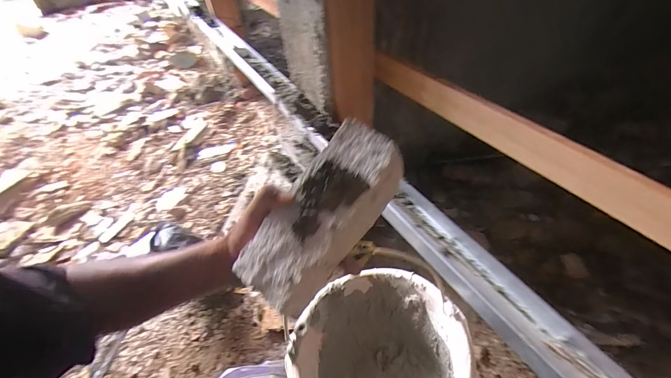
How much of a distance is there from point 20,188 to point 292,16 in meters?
1.15

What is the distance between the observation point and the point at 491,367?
0.66 metres

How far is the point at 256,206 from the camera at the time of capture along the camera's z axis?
1.056 ft

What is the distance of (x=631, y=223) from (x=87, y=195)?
4.730ft

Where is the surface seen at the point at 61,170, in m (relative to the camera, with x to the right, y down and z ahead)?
(-1.007, -0.069, 1.149)

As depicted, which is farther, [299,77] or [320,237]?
[299,77]

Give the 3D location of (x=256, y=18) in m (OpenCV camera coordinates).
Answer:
(-0.353, -0.759, 1.398)

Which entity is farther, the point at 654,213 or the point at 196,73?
the point at 196,73

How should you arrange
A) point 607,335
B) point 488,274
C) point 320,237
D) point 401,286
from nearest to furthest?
point 320,237
point 488,274
point 401,286
point 607,335

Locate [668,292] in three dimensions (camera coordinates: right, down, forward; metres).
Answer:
(0.785, 0.243, 0.737)

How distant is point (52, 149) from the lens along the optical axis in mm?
1198

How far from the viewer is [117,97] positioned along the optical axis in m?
1.31

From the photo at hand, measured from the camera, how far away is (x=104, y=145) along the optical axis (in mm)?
1233

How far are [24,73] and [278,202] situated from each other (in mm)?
1758

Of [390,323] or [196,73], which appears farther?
[196,73]

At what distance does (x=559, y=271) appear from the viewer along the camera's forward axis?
82.0 centimetres

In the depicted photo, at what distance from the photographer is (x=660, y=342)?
0.67 metres

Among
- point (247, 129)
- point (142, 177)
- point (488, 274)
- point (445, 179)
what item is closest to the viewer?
point (488, 274)

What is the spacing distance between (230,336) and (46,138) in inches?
44.01

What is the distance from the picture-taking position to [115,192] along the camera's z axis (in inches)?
44.08

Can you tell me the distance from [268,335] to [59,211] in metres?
0.86

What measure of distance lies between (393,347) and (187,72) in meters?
1.39

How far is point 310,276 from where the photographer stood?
11.53 inches
